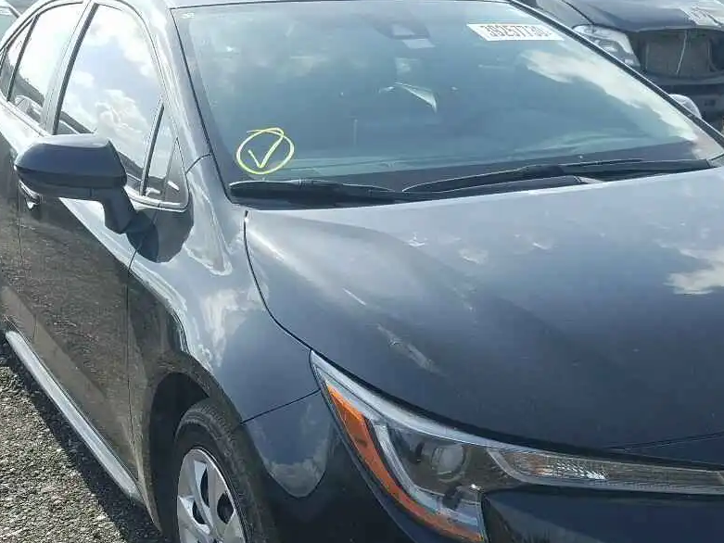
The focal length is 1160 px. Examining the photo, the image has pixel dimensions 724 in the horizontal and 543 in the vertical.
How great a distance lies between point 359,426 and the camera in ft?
7.13

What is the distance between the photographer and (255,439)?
7.68ft

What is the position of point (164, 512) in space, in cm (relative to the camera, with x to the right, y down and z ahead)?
(-50, 62, 297)

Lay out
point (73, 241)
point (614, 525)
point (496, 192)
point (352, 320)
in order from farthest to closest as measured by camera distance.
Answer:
point (73, 241), point (496, 192), point (352, 320), point (614, 525)

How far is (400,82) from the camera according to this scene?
3370mm

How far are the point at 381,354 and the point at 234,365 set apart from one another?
1.24ft

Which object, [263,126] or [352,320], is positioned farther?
[263,126]

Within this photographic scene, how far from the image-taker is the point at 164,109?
3.21 metres

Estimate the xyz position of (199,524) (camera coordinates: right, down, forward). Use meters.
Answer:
(-0.38, 0.59, 2.73)

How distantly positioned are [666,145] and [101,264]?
166cm

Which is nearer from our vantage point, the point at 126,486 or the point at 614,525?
the point at 614,525

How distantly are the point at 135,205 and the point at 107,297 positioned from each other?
274 millimetres

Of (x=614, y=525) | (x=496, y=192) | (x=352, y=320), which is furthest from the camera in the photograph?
(x=496, y=192)

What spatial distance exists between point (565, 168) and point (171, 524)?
1.41 metres

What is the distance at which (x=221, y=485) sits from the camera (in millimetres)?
2569

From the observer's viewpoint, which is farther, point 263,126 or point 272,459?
point 263,126

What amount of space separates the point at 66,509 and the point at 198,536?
1235 millimetres

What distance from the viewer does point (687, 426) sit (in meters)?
2.07

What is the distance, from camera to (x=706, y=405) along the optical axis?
211 centimetres

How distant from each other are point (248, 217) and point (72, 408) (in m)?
1.31

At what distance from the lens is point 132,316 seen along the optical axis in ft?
9.93

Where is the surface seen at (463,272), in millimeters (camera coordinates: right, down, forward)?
(219, 4, 2490)

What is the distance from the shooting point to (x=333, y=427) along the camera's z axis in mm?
2212
